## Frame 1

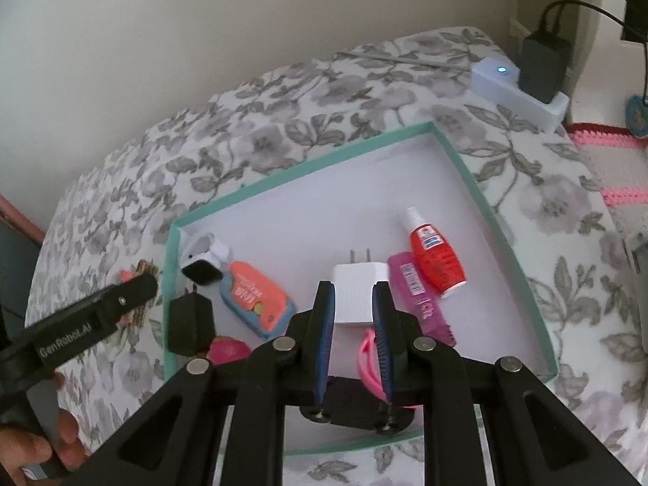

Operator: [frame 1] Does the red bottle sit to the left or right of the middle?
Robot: right
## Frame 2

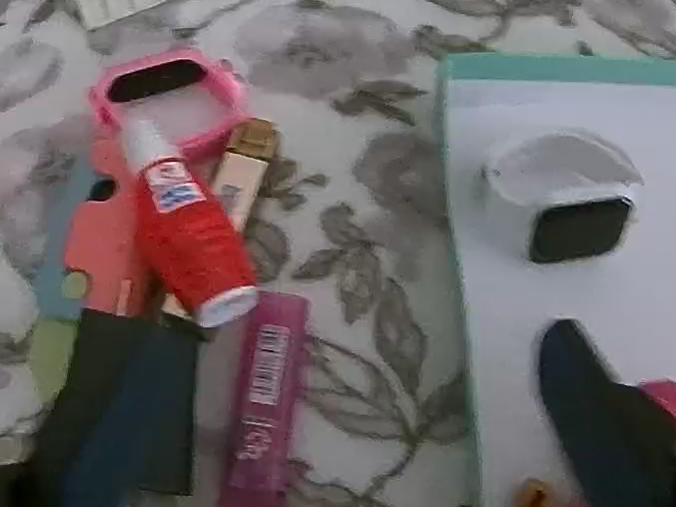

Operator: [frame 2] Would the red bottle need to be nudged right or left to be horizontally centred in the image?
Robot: right
